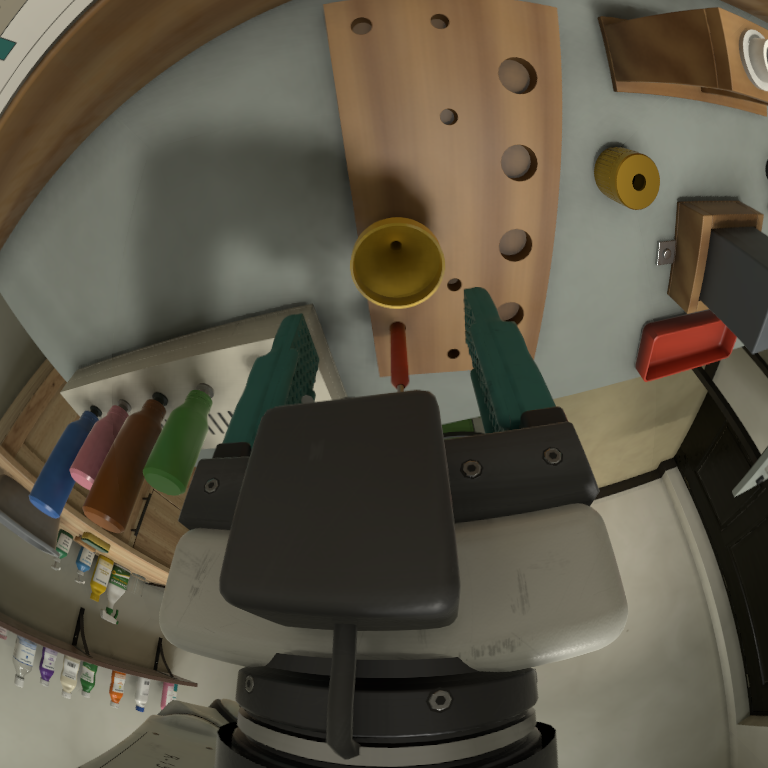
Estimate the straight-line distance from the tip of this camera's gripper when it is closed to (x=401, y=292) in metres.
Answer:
0.058

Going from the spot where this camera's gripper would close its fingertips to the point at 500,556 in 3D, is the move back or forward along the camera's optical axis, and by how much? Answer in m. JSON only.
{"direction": "back", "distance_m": 0.103}

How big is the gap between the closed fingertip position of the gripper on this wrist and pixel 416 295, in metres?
0.056

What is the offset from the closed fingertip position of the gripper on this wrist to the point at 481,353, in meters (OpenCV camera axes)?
(0.031, 0.017, -0.046)

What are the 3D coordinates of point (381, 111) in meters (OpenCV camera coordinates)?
(-0.001, -0.161, 0.161)

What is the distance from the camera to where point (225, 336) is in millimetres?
267

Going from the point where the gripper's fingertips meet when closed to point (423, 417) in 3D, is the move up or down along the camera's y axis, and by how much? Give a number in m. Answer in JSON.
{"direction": "down", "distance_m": 0.032}

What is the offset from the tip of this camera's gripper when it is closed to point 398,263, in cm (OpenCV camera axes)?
(0.8, -4.9, 5.2)

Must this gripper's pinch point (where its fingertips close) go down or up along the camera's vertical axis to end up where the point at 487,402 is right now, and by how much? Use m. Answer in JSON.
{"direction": "down", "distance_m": 0.033}

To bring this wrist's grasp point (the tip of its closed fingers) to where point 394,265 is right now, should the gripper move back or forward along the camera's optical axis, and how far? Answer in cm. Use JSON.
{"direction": "forward", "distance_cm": 5.2}

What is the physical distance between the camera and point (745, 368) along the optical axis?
1.005m

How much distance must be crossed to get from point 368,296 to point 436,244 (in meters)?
0.049

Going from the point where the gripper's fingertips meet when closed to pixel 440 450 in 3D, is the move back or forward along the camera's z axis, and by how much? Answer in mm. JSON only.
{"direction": "back", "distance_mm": 108}

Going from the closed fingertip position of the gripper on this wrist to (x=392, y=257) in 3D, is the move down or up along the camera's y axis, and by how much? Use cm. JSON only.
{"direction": "up", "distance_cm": 5.3}

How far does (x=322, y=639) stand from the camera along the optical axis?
4.7cm

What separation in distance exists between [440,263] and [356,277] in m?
0.048

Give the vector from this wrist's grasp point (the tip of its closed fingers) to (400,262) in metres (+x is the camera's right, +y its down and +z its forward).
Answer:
(0.009, -0.049, 0.052)

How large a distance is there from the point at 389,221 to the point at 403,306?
51 millimetres

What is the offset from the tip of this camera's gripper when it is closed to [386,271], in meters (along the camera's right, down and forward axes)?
(0.000, -0.043, 0.051)

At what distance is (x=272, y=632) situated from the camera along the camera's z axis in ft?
0.157
